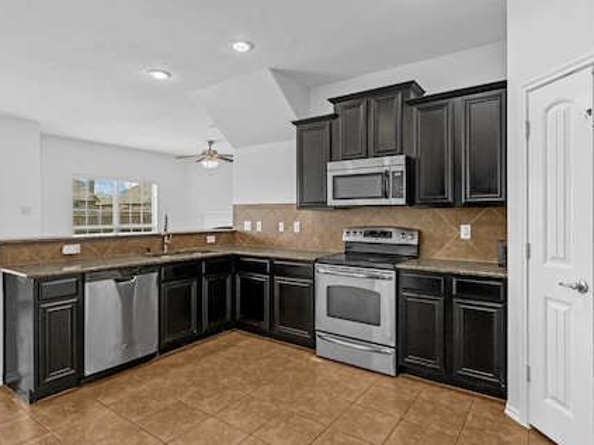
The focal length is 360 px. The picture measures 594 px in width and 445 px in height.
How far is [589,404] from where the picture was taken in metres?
1.95

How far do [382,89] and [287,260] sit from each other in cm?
194

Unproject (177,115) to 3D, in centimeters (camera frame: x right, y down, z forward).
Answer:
(-186, -166, 559)

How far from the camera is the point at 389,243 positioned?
3700 mm

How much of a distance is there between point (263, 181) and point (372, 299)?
241 cm

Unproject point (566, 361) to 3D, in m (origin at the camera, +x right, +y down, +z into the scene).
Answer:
(1.55, 0.80, 2.09)

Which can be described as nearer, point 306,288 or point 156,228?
point 306,288

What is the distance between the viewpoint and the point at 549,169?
2158mm

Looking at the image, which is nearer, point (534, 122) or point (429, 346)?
point (534, 122)

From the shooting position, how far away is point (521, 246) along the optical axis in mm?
2360

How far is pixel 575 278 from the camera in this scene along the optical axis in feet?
6.62

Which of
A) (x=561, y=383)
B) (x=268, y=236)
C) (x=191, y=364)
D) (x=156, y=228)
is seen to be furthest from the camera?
(x=156, y=228)

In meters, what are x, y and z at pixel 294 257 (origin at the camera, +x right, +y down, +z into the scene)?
(-0.03, 0.36, 3.79)

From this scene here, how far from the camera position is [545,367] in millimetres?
2223

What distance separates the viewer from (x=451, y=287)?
2.79m

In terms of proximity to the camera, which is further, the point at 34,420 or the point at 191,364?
the point at 191,364

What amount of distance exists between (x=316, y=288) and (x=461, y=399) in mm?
1494

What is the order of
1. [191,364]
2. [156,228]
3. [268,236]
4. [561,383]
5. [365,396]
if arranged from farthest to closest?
[156,228], [268,236], [191,364], [365,396], [561,383]

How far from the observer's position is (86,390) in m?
2.87

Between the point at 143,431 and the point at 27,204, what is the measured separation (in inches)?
205

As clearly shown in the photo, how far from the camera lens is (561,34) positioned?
2.08 meters

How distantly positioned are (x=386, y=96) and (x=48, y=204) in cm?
687

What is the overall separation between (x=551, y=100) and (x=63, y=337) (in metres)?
3.76
